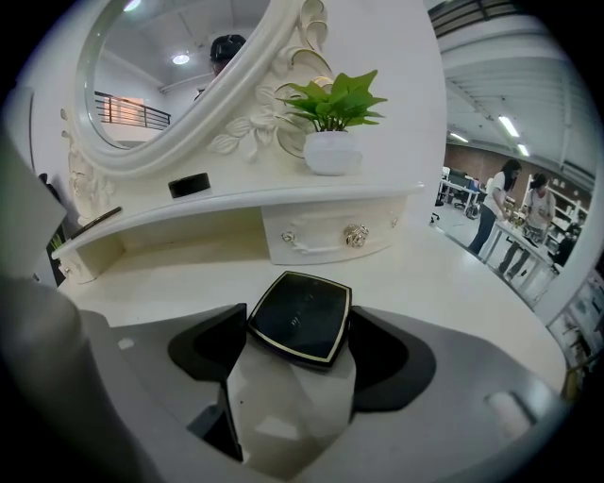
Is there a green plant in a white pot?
Yes, there is.
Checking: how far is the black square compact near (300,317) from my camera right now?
3.8 in
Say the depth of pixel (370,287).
5.4 in
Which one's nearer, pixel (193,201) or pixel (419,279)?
pixel (193,201)
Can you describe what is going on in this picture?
A gripper is holding a black case with a gold-coloured border over a white dressing table. The table has a carved mirror, a small drawer and a potted plant on its shelf. In the background on the right, two people stand at a table in a large bright room.
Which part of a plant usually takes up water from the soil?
The roots
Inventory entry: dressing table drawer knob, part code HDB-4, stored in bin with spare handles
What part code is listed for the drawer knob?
HDB-4
